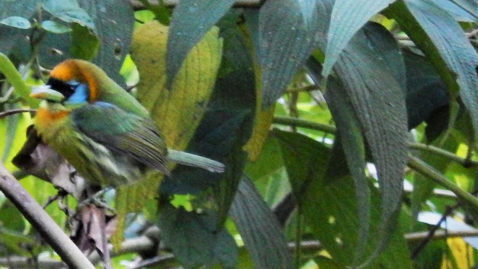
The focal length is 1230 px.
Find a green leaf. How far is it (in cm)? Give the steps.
Location: (379, 108)
Endpoints: (367, 25), (379, 246)
Size in the image = √((379 - 367)² + (246 - 25)²) = 221 px
Actual size ≈ 13.3 cm
Depth = focal length · actual size / size in the image = 1230 · 13.3 / 221 = 74.0 cm
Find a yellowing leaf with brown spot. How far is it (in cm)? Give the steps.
Location: (170, 101)
Endpoints: (119, 241), (213, 28)
Size in the image = √((213 - 119)² + (241 - 28)²) = 233 px
Actual size ≈ 15.7 cm
Depth = focal length · actual size / size in the image = 1230 · 15.7 / 233 = 82.9 cm
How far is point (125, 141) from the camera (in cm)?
106.4
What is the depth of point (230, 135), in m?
0.864
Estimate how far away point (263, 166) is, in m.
1.030
